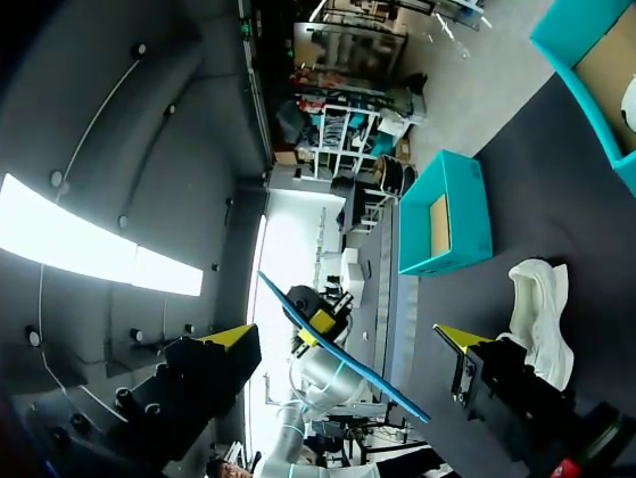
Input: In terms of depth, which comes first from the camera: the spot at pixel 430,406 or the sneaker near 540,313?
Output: Looks like the sneaker near 540,313.
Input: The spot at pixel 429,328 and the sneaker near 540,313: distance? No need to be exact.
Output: Around 60 centimeters, point to point.
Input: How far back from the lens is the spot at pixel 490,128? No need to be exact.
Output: 138 centimeters or so.
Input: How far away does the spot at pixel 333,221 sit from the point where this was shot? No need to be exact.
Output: The camera is 530 centimeters from the spot at pixel 333,221.
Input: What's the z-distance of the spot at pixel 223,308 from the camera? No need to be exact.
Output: The spot at pixel 223,308 sits about 479 centimeters away.
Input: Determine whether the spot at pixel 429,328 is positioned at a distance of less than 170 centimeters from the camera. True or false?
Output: true
